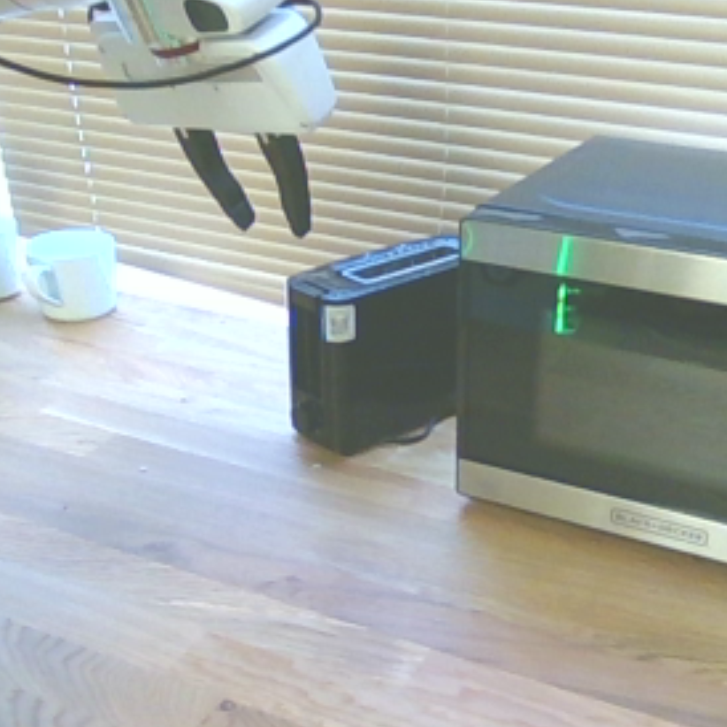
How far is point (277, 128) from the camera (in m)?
0.748
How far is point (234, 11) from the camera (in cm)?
65.9
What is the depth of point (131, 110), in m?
0.809
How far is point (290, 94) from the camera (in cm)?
70.0
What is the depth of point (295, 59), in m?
0.691
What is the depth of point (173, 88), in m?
0.765
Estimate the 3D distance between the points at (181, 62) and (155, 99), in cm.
5.2
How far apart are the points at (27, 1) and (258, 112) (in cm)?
16.9
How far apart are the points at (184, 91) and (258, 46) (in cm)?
10.7
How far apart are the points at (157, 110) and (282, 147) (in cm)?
11.2
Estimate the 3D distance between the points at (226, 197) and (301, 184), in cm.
8.2
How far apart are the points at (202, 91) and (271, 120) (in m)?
0.061
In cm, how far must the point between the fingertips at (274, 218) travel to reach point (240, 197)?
3.6
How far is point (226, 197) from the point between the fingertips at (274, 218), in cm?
4.1
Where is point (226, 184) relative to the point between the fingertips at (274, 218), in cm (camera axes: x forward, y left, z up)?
-0.7, 3.7, 2.6
